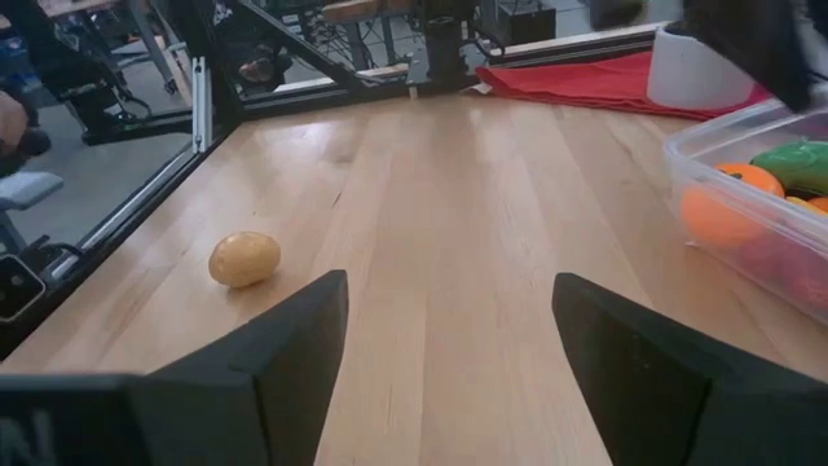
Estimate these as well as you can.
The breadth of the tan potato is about 5.5 cm.
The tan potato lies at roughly 33.0 cm from the camera.
